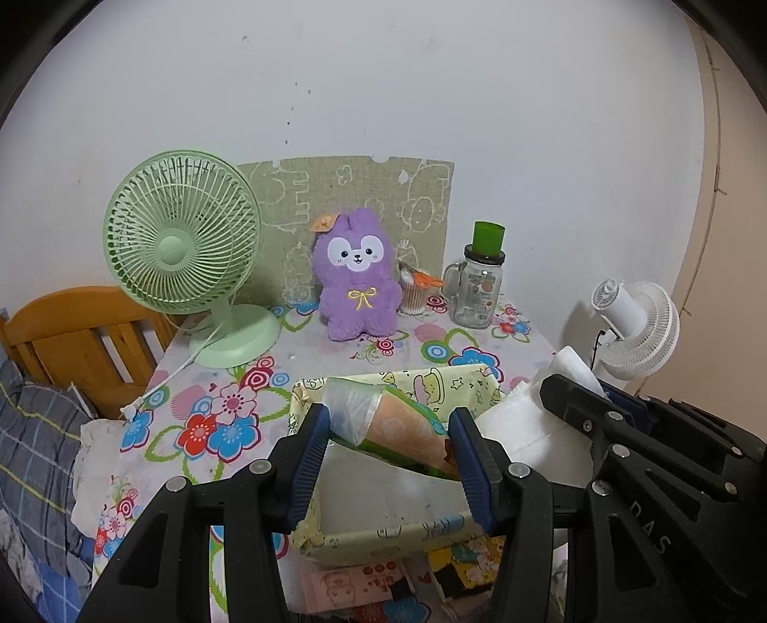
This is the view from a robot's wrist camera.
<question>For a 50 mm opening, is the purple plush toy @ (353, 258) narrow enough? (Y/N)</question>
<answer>N</answer>
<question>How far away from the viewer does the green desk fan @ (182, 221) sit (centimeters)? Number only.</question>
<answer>24.6</answer>
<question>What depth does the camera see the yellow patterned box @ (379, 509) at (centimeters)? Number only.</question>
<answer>25.1</answer>
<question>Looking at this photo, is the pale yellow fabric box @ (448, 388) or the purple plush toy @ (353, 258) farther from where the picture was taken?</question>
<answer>purple plush toy</answer>
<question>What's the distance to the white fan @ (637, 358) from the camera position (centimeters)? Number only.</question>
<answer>53.8</answer>
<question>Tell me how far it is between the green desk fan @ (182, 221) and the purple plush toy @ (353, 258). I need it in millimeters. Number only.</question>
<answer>265</answer>
